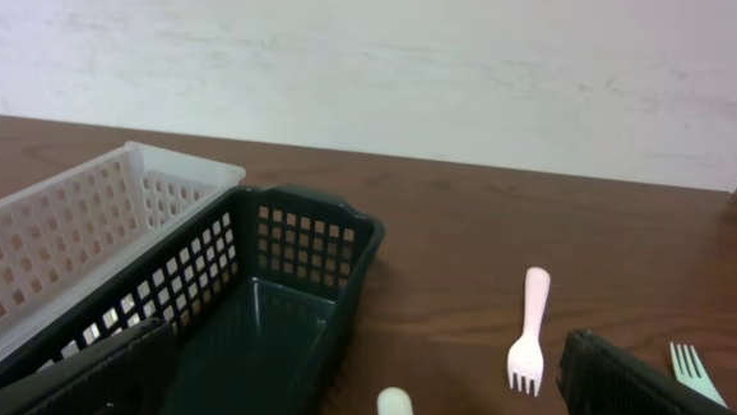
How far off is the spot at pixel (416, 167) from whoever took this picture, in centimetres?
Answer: 59.3 centimetres.
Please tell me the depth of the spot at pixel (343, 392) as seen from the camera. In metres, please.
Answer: 0.275 metres.
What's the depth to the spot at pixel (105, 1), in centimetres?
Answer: 52.0 centimetres.
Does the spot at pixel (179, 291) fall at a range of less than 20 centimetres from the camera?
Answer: No.
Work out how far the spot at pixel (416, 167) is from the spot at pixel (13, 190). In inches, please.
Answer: 18.9 inches.
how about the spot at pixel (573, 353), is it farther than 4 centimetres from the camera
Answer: Yes.
